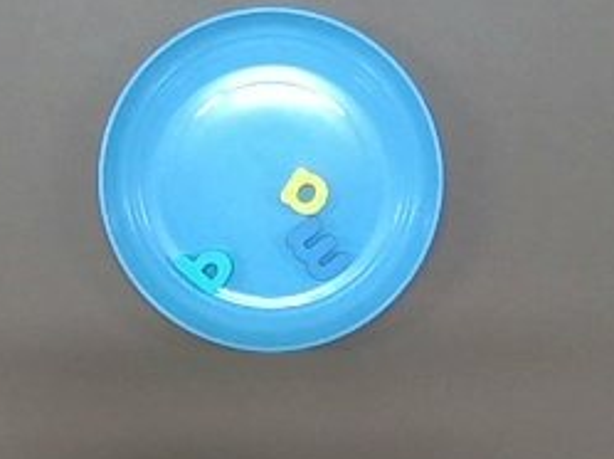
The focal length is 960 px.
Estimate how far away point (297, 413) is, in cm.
59.1
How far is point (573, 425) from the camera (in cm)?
58.9
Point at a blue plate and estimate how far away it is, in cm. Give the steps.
Pixel: (237, 109)
Edge pixels: (97, 180), (445, 180)
Span in pixels = 445 - 97 = 348 px
Physical span ≈ 20.0 cm
Depth = focal length * physical span / span in pixels = 960 * 20.0 / 348 = 55.2 cm
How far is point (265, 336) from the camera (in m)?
0.565
